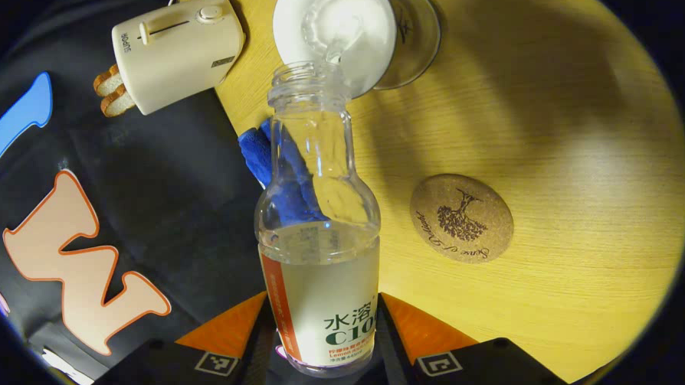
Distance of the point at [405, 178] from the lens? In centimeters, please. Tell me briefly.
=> The distance between the lens and the point at [405, 178] is 20.2 centimeters.
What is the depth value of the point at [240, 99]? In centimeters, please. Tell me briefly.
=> The point at [240, 99] is at a depth of 34.7 centimeters.
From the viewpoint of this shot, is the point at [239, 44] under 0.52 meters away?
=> yep
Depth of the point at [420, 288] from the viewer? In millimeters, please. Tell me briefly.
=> The estimated depth of the point at [420, 288] from the camera is 285 millimeters.
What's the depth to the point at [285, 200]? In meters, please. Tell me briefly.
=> From the lens, the point at [285, 200] is about 0.092 meters away.
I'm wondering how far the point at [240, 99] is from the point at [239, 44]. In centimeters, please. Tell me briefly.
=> The straight-line distance between the point at [239, 44] and the point at [240, 99] is 13.1 centimeters.
